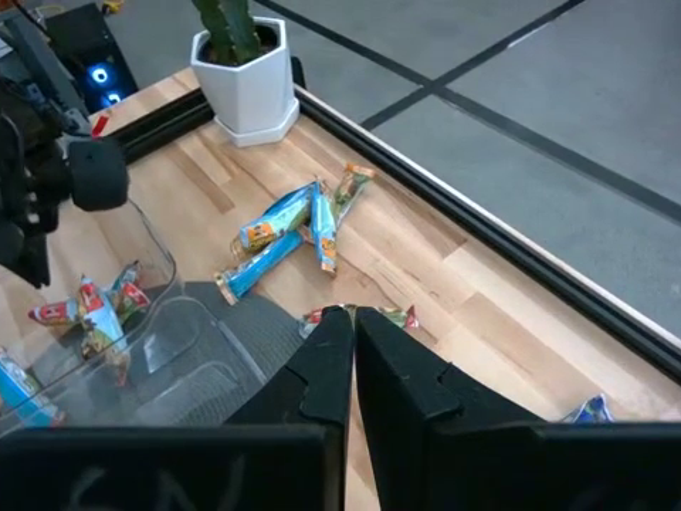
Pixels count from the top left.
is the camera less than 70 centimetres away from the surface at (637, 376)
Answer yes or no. Yes.
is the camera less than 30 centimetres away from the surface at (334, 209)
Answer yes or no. No.
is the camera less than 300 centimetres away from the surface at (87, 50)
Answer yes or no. Yes.
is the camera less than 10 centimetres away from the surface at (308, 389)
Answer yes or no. Yes.
